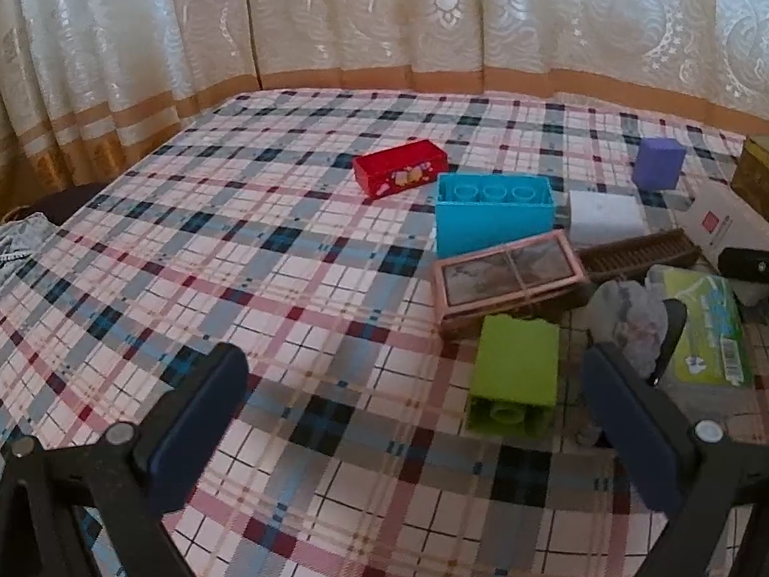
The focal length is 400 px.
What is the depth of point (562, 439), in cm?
14.1
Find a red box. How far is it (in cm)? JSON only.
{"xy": [390, 171], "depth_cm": 27.6}
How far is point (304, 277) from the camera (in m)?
0.227
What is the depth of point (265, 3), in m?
0.443
